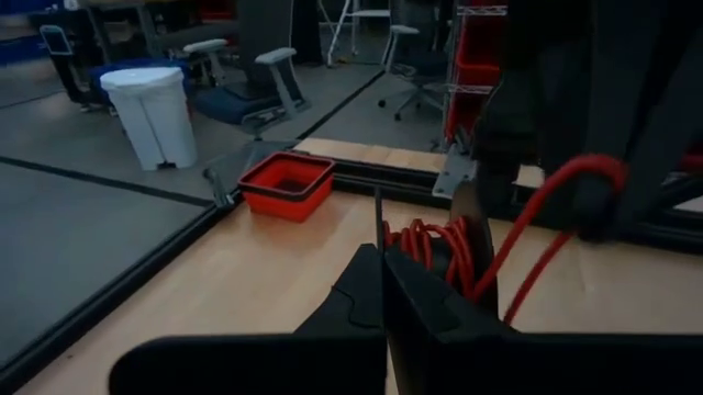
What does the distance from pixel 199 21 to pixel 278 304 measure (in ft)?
13.399

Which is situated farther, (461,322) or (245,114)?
(245,114)

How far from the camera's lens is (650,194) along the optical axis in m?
0.074

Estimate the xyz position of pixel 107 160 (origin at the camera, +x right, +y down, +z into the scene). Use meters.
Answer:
(-1.799, -0.290, 2.569)

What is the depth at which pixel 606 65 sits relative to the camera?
0.083 meters

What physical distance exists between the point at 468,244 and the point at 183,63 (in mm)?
3025

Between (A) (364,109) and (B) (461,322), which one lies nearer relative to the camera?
(B) (461,322)

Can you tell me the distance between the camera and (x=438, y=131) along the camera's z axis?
2717 millimetres

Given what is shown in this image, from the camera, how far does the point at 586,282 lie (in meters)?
0.389

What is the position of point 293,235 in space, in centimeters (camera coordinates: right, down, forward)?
(-8.1, 4.7, 48.2)

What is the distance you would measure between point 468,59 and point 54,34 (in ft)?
11.508

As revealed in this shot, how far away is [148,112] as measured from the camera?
2168 mm

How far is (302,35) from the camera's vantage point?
13.859ft

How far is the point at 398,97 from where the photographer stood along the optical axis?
3.395 metres

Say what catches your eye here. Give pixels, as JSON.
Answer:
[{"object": "strand", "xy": [571, 173]}]

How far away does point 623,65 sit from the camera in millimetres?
80

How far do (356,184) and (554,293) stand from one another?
305 millimetres

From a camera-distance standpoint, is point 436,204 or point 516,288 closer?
point 516,288
